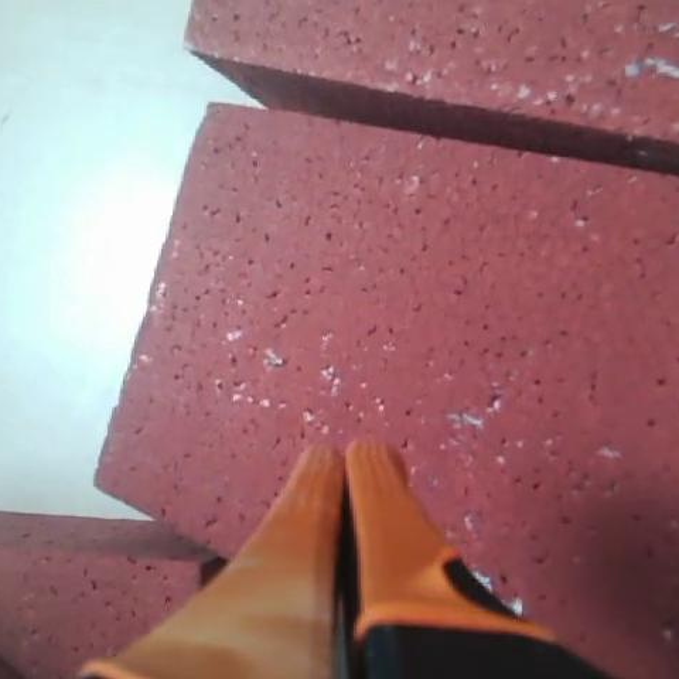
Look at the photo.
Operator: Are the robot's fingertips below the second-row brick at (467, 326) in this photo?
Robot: yes
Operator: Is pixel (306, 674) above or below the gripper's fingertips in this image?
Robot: below
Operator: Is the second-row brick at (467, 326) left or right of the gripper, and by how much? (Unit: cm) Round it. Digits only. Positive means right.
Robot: +3
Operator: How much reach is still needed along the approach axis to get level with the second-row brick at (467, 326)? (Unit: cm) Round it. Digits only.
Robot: 5
